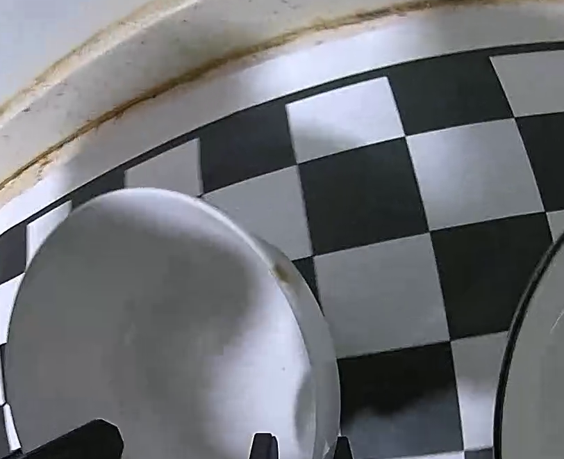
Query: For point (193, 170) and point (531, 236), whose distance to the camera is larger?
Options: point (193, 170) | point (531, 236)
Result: point (193, 170)
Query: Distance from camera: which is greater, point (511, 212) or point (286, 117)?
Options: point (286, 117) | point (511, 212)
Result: point (286, 117)
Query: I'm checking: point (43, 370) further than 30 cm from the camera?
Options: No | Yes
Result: No
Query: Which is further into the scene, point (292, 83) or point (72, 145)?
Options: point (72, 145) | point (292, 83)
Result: point (72, 145)
